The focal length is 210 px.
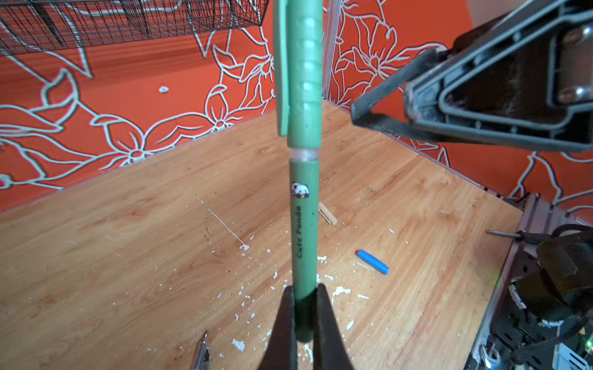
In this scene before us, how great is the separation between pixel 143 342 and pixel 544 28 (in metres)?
0.47

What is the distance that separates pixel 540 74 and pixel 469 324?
15.18 inches

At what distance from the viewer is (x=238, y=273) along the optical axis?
1.182 ft

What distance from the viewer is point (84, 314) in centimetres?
30.9

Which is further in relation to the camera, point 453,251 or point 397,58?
point 397,58

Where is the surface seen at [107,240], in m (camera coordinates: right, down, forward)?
(-0.362, 0.109, 0.386)

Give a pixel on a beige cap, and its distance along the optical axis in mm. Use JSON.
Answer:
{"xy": [327, 213], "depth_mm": 446}

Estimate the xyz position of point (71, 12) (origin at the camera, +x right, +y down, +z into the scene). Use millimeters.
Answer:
(-400, -268, 361)

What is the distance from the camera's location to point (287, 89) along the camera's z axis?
71 millimetres

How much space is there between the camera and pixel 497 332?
31.9cm

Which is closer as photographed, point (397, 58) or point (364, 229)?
point (364, 229)

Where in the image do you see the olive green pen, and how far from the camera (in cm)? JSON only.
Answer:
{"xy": [304, 224], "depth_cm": 8.1}

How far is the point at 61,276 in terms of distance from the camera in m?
0.34

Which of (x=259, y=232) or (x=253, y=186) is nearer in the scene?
(x=259, y=232)

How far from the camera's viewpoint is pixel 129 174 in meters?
0.49

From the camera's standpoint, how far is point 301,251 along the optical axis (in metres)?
0.08

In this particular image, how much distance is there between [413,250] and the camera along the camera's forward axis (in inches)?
16.13

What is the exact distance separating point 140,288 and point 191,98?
44.1cm

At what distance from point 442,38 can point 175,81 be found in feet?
2.28

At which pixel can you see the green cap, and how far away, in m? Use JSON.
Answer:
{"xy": [303, 80], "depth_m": 0.070}
